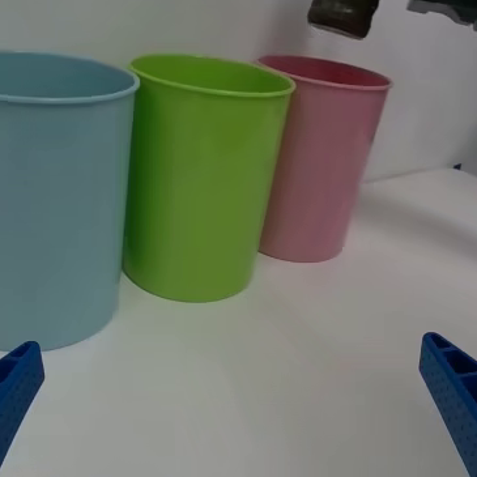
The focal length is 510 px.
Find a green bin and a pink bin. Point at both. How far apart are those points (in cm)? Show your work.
Green bin: pixel (204, 154), depth ≈ 43.8 cm
Pink bin: pixel (332, 122), depth ≈ 52.7 cm
Gap across the image ≈ 13.3 cm
Depth gap = 52.7 - 43.8 = 8.9 cm
Distance = sqrt(gap across the image^2 + depth gap^2) = sqrt(13.3^2 + 8.9^2) = 16.0 cm
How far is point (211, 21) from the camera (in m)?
0.59
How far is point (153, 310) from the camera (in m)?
0.48
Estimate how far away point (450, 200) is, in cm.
84.6
